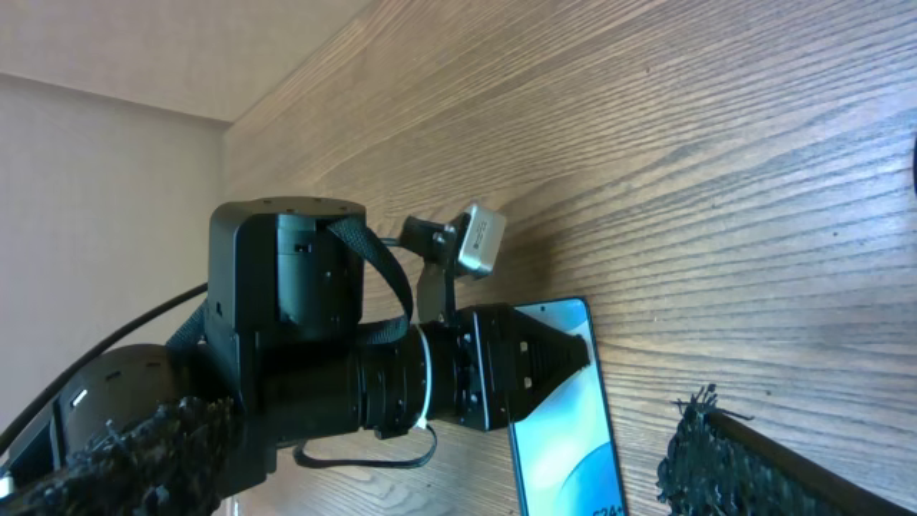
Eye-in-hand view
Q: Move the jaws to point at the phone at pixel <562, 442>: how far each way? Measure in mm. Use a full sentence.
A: The alignment correction needed for the phone at pixel <562, 442> in the gripper's own frame is 71 mm to the right and 169 mm down.
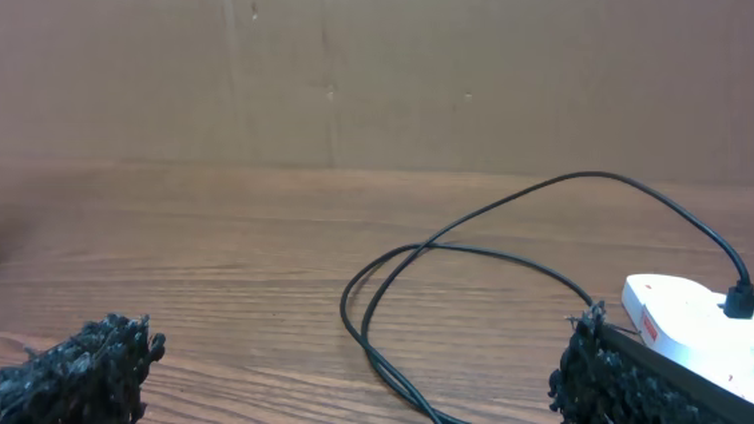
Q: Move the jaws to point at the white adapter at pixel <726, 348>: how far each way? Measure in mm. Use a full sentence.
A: The alignment correction needed for the white adapter at pixel <726, 348> in the gripper's own frame is 214 mm to the right and 123 mm down.
